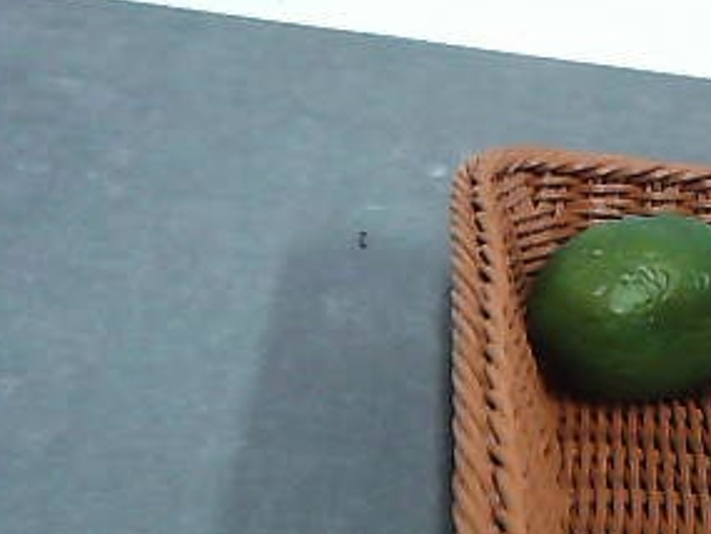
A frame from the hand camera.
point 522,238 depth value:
385 mm.
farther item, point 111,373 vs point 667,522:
Point 111,373.
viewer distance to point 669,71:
727 mm.
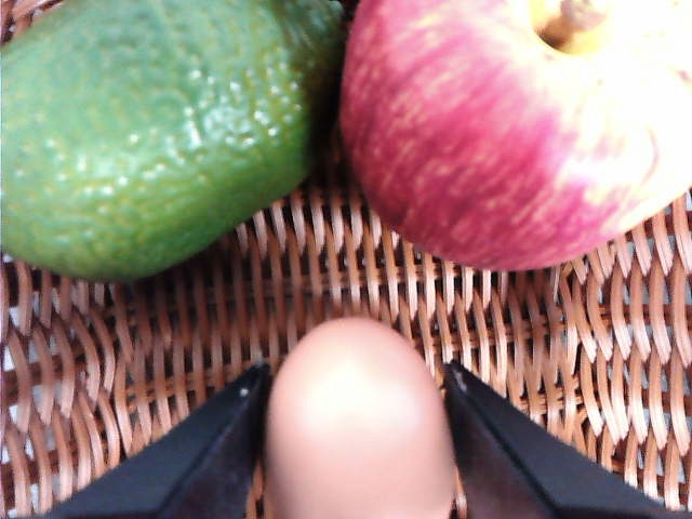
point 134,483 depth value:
75 mm.
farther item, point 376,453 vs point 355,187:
Point 355,187.
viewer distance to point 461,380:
113 mm.
